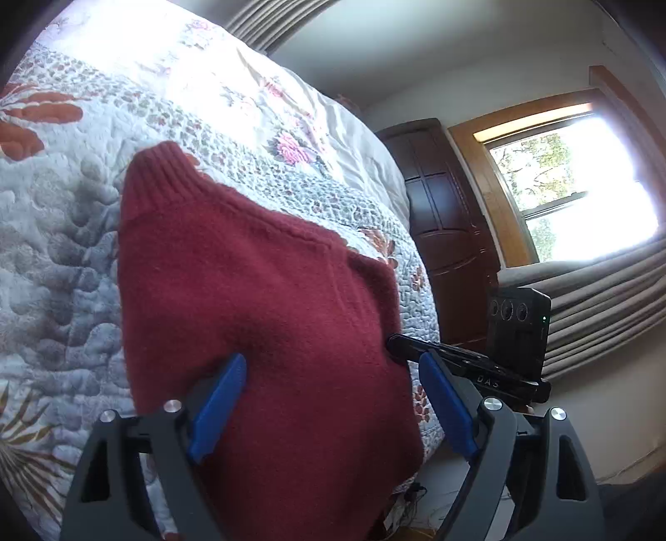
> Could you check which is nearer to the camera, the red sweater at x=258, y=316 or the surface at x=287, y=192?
The red sweater at x=258, y=316
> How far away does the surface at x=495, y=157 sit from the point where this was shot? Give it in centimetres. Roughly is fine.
Roughly 125 centimetres
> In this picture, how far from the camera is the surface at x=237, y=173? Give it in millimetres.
Roughly 315 millimetres
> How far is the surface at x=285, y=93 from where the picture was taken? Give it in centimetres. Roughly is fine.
Roughly 74 centimetres
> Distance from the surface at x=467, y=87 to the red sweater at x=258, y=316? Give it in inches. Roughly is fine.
Roughly 82 inches
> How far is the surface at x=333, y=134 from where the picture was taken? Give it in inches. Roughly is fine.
Roughly 36 inches
